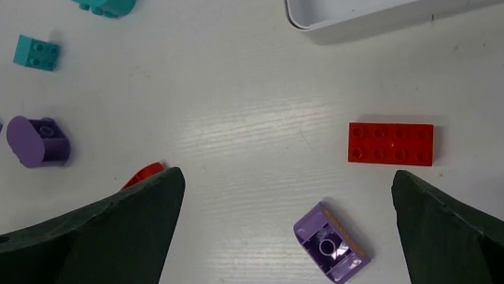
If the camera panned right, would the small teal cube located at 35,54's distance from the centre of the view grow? yes
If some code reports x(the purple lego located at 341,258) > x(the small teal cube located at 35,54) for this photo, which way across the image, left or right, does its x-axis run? right
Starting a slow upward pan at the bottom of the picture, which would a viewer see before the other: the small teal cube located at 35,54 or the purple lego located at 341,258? the purple lego
